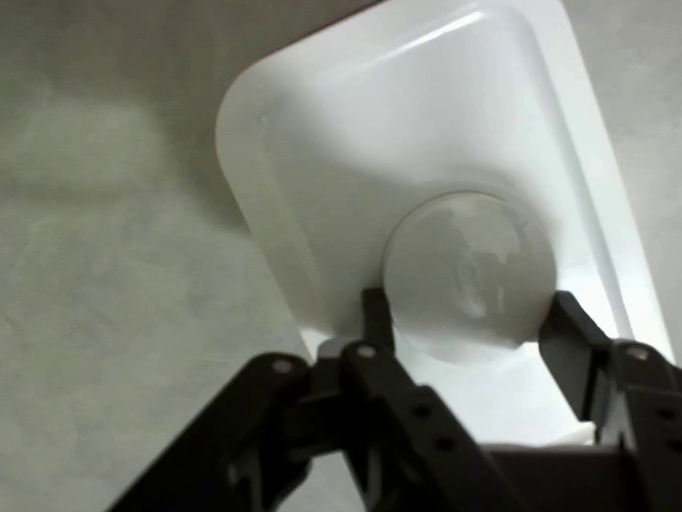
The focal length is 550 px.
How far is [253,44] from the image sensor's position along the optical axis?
1.079 feet

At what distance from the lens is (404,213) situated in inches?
6.34

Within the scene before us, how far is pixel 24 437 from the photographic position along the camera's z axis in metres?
0.429

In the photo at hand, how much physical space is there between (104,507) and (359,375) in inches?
16.65

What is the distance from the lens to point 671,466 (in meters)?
0.079

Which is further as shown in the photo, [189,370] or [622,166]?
[189,370]

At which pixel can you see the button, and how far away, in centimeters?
(468, 267), 15.8 centimeters

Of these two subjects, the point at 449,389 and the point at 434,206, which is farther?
the point at 449,389

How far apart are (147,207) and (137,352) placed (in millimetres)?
108

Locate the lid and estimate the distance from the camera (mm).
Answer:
[416,131], 153 mm

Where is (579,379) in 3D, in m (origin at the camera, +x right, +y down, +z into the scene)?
(0.060, 0.031, 0.136)

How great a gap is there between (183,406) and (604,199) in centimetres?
34.5

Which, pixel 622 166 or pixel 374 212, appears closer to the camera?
pixel 374 212

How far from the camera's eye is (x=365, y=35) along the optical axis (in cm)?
14.5

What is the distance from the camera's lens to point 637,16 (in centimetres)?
31.5

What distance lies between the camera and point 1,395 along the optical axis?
1.368ft

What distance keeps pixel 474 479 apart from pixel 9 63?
37.0 cm

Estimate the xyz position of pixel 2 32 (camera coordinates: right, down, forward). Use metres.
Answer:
(-0.196, -0.130, 0.335)

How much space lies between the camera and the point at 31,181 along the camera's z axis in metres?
0.363
